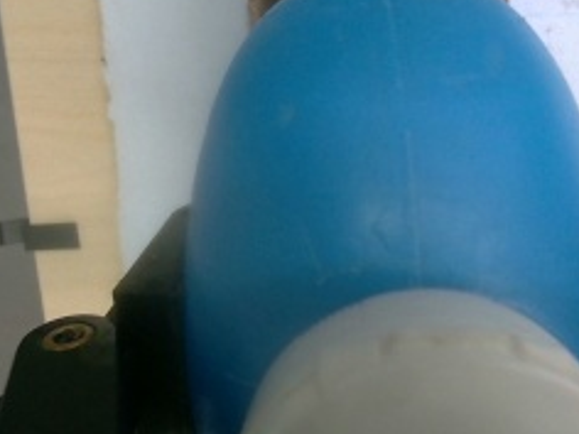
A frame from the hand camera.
Report the depth difference of the surface at (106, 64) with respect to the surface at (396, 221). Use inches.
Answer: 12.7 inches
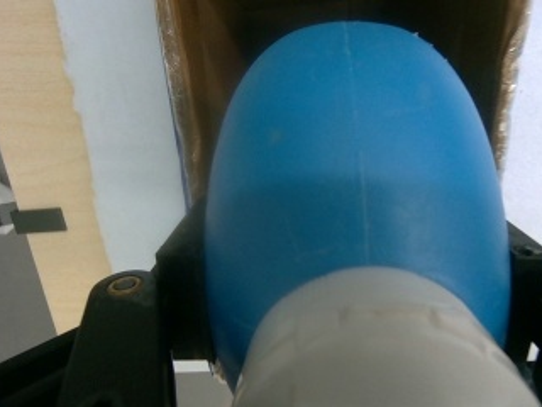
Report the depth difference of the surface at (43, 53) with respect to the surface at (271, 109). Use inches.
Answer: 8.3 inches
